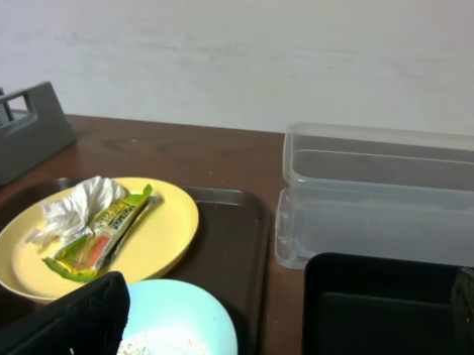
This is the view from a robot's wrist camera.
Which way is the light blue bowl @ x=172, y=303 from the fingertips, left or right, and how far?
8.3 cm left.
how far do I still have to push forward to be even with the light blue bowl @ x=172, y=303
11.1 cm.
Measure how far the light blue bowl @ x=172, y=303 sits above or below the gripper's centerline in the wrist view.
11.3 cm down.
